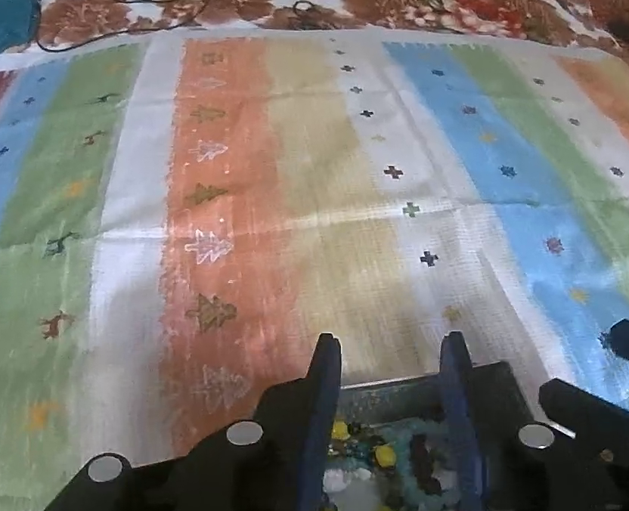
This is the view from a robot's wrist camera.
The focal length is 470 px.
I'd like to know how much farther the point at (507, 342) is than the point at (556, 456) from where the camera is.
~27.8 cm
Work out whether the point at (441, 176) or the point at (497, 270) is the more distant one.
The point at (441, 176)
Which lies at a shorter distance from the camera: the point at (293, 482) or the point at (39, 128)?
The point at (293, 482)
How far does the camera sit from the point at (38, 422)?
~28.1 cm
